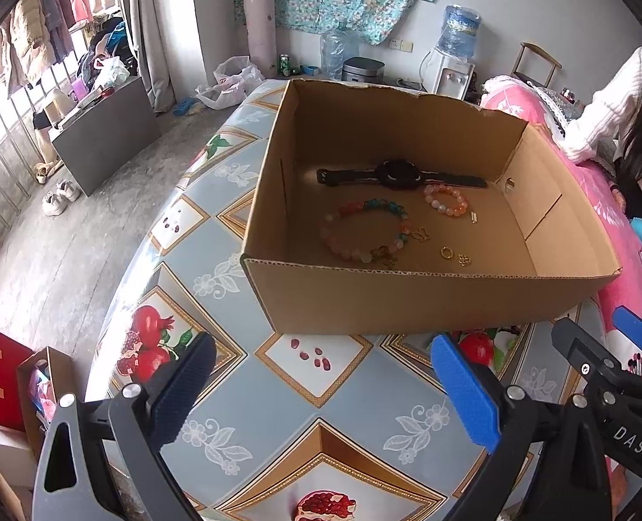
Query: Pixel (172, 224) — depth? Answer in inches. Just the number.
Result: 10.5
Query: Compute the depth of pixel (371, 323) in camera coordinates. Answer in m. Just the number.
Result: 0.179
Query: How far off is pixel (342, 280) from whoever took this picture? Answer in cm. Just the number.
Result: 12.2
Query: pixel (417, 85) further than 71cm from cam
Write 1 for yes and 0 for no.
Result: 1
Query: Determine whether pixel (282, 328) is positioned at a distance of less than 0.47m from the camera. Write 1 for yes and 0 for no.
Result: 1
